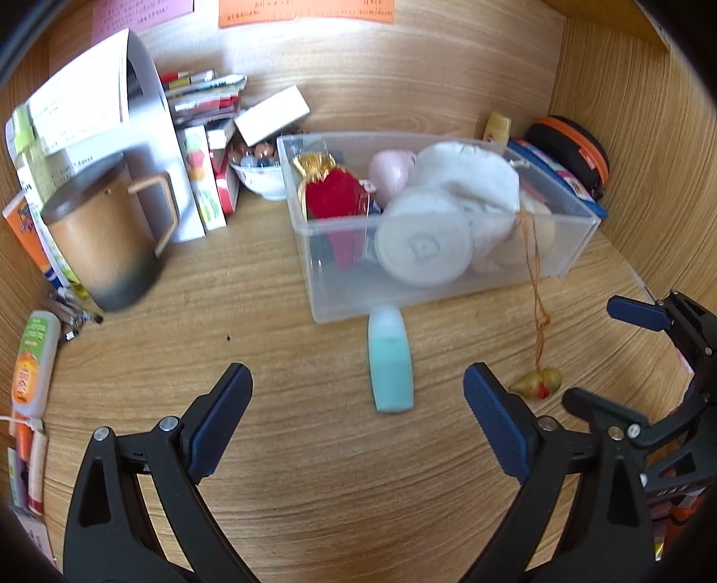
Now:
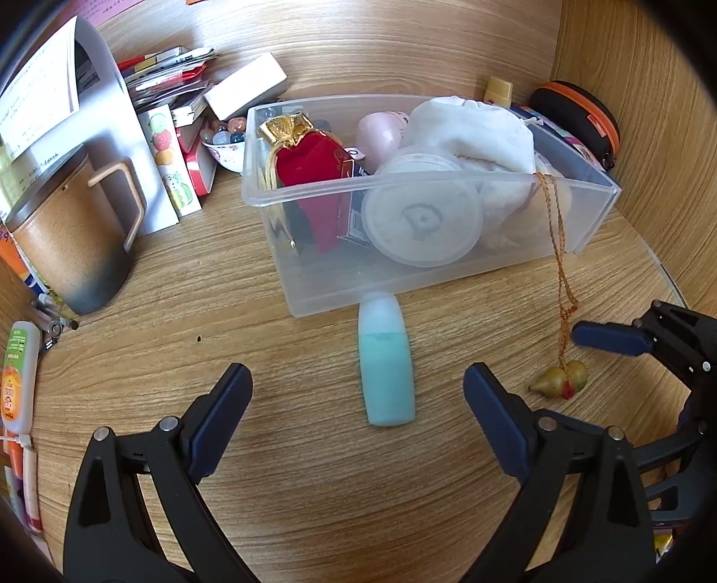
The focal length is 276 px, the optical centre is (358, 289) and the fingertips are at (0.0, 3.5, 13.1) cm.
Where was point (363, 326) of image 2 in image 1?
[372, 332]
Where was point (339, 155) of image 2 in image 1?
[357, 190]
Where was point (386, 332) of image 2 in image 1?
[391, 338]
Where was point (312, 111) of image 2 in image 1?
[331, 145]
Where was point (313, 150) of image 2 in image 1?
[336, 185]
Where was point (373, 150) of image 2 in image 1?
[384, 185]
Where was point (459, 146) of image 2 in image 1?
[456, 187]
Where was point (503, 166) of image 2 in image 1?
[493, 204]
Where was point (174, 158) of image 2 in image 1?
[206, 176]
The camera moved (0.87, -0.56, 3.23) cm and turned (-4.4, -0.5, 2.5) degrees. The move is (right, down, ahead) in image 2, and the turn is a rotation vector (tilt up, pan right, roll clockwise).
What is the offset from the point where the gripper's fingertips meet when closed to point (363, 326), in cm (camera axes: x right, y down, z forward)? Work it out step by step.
Same point in image 1: (372, 332)
Lens distortion: small
Corrected for the turn = (372, 332) rotated by (4.4, 0.5, -2.5) degrees = (376, 310)
Disparity in y = 310 − 326 = -16 px
Pixels from centre = 310 − 289 = 21 px
Depth = (focal length × move down − pixels from centre × move ahead) ÷ disparity = (276 × (-0.56) − 21 × 3.23) ÷ (-16) = (-154.56 − 67.83) ÷ (-16) = -222.39 ÷ (-16) = 13.9 cm
Right of the camera = (x − centre x) × depth ÷ focal length = (363 − 358) × 13.9 ÷ 276 = 0.3 cm
Down from the camera = (y − centre y) × depth ÷ focal length = (326 − 289) × 13.9 ÷ 276 = 1.9 cm
Offset = (right, down, depth) − fingertips = (0.3, 1.9, 13.9) − (0.0, 3.5, 13.1) = (0.3, -1.6, 0.8) cm
Would the fingertips close on that exact spot? maybe
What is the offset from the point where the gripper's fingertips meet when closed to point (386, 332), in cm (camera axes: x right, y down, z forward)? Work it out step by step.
Same point in image 1: (391, 338)
Lens distortion: small
Corrected for the turn = (391, 338) rotated by (4.4, 0.5, -2.5) degrees = (395, 315)
Disparity in y = 315 − 332 = -17 px
Pixels from centre = 315 − 289 = 26 px
Depth = (focal length × move down − pixels from centre × move ahead) ÷ disparity = (276 × (-0.56) − 26 × 3.23) ÷ (-17) = (-154.56 − 83.98) ÷ (-17) = -238.54 ÷ (-17) = 14.0 cm
Right of the camera = (x − centre x) × depth ÷ focal length = (386 − 358) × 14.0 ÷ 276 = 1.4 cm
Down from the camera = (y − centre y) × depth ÷ focal length = (332 − 289) × 14.0 ÷ 276 = 2.2 cm
Offset = (right, down, depth) − fingertips = (1.4, 2.2, 14.0) − (0.0, 3.5, 13.1) = (1.4, -1.3, 0.9) cm
Would the fingertips close on that exact spot? maybe
